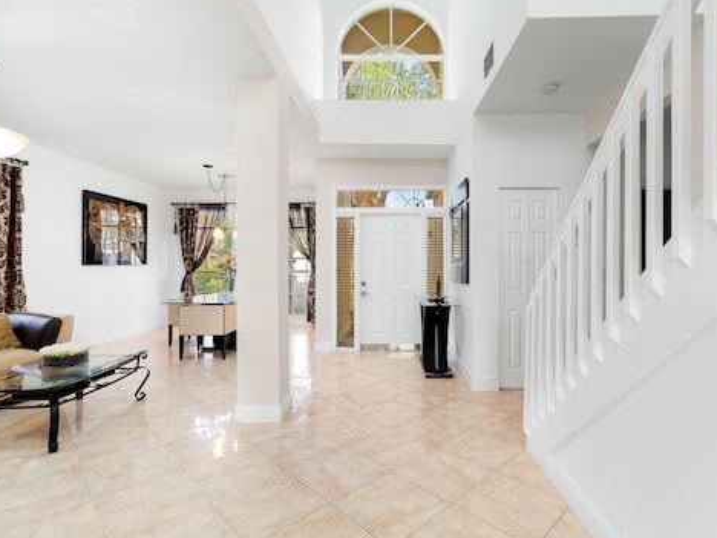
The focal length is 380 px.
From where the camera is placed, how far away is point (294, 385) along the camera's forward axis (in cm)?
393

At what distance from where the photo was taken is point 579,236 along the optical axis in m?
1.77

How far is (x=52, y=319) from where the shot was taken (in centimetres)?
416

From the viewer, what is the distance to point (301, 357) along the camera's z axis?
5.06 m

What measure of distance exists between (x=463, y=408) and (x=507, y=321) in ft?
3.28

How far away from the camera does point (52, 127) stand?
451cm

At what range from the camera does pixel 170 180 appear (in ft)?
23.2

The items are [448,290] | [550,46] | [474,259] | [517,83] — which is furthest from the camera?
[448,290]

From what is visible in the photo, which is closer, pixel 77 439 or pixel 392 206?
pixel 77 439

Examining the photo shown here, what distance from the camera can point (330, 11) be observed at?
513cm

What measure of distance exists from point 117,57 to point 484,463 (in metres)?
3.72

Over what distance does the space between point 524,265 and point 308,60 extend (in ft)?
10.4

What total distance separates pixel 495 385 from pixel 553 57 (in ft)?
9.22

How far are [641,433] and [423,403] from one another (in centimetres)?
205

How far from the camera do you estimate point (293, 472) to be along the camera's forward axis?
231 centimetres

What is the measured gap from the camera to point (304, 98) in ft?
12.8

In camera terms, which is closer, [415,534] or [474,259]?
[415,534]

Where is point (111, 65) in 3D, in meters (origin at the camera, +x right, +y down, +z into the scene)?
(-1.80, -1.51, 3.02)

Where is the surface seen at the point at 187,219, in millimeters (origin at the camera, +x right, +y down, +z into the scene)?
(-3285, -971, 7895)

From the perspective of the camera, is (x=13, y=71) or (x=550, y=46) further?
(x=13, y=71)

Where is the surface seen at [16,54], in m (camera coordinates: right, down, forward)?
(-2.37, -1.51, 2.93)

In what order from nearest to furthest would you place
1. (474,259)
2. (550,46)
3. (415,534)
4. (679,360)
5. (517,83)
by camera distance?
(679,360) < (415,534) < (550,46) < (517,83) < (474,259)

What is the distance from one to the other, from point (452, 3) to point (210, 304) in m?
4.89
